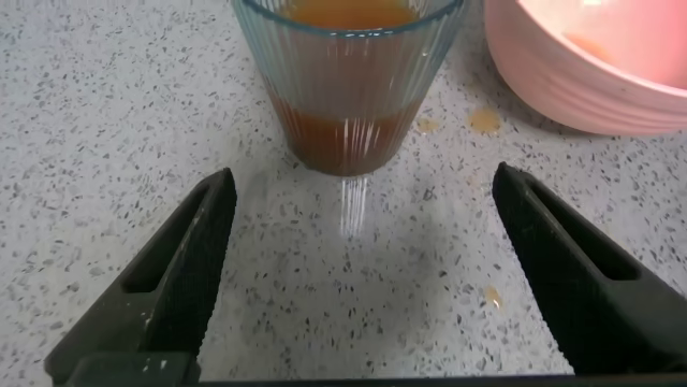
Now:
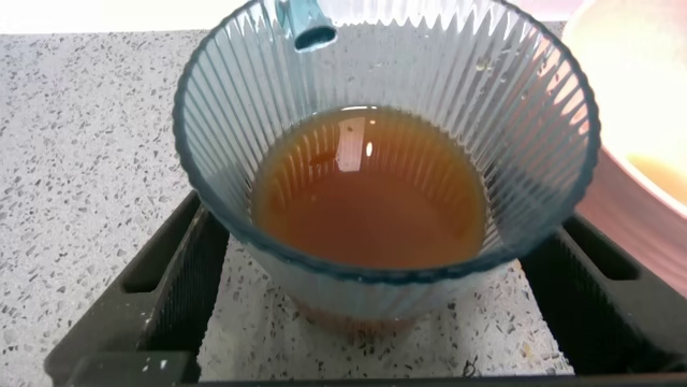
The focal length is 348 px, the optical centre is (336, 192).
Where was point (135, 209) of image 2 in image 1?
[155, 93]
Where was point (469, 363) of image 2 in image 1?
[428, 191]
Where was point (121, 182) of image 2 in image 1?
[139, 72]
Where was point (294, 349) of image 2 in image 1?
[297, 187]
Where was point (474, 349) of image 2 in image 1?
[432, 181]
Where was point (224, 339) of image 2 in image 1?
[242, 182]
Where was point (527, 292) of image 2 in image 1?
[474, 142]
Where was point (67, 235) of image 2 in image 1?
[101, 116]
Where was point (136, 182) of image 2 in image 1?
[152, 72]
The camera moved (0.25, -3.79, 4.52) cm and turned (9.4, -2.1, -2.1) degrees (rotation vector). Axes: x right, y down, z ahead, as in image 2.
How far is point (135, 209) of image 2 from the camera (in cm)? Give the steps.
In image 1: (155, 93)
Lens distortion: small
With the camera's turn undone = (155, 93) rotated by (-9.4, 2.1, 2.1) degrees = (179, 148)
Parallax in y = 148 - 209 = -61 px
Pixels from centre = 148 - 192 = -44 px
Depth = (focal length * move down - pixels from centre * move ahead) / parallax = (348 * (-3.79) - (-44) * 4.52) / (-61) = (-1318.92 - (-198.88)) / (-61) = -1120.04 / (-61) = 18.4 cm
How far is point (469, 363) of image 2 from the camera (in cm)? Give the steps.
In image 1: (428, 191)
Lens distortion: small
With the camera's turn undone = (428, 191) rotated by (-9.4, 2.1, 2.1) degrees = (442, 253)
Parallax in y = 253 - 363 = -110 px
Pixels from centre = 253 - 192 = 61 px
Depth = (focal length * move down - pixels from centre * move ahead) / parallax = (348 * (-3.79) - 61 * 4.52) / (-110) = (-1318.92 - 275.72) / (-110) = -1594.64 / (-110) = 14.5 cm
